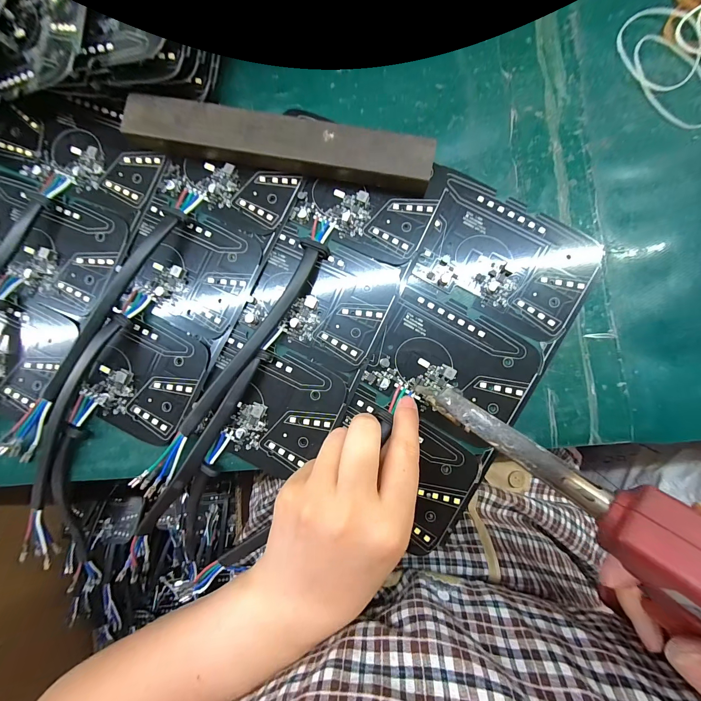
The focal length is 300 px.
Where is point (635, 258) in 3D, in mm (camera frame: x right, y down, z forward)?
(186, -60, 198)

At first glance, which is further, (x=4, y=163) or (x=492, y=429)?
(x=4, y=163)

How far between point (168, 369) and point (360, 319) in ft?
0.446

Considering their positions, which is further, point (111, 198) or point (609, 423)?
point (111, 198)

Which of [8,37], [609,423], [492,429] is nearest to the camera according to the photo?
[492,429]

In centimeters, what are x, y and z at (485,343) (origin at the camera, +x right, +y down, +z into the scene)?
(8.8, -0.4, 19.9)

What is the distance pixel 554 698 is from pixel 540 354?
16.4 cm

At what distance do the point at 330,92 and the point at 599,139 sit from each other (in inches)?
7.39

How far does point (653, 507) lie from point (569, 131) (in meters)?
0.230

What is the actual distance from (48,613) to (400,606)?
2.098 feet

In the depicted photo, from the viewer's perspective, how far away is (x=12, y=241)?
0.209 meters

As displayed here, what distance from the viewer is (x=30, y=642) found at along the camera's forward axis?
0.449 metres

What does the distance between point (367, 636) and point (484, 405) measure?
13.9cm

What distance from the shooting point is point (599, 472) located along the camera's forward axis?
62.2 cm

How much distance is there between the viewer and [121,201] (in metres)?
0.220

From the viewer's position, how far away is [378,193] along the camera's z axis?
210mm

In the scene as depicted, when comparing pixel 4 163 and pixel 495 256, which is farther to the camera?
pixel 4 163

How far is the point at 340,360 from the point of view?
0.203 metres

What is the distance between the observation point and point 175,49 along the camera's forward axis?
191 millimetres

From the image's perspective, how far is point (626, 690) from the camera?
0.132 metres

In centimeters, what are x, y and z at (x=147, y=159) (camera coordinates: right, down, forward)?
(-14.8, -13.9, 22.1)

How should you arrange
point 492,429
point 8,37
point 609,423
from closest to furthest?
point 492,429 → point 609,423 → point 8,37

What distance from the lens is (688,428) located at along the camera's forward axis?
18.9 cm
